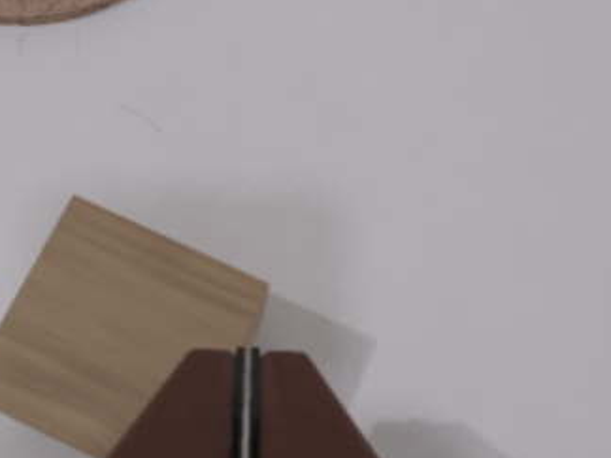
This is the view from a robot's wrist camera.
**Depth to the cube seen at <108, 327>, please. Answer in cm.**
approx. 13.2 centimeters

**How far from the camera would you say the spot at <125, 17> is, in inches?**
approx. 7.6 inches

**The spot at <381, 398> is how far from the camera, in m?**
approx. 0.171 meters

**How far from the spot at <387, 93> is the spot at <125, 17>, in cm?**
approx. 6.8 centimeters

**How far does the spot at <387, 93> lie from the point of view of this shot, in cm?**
approx. 19.3 centimeters

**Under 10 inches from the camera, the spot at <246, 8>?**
yes

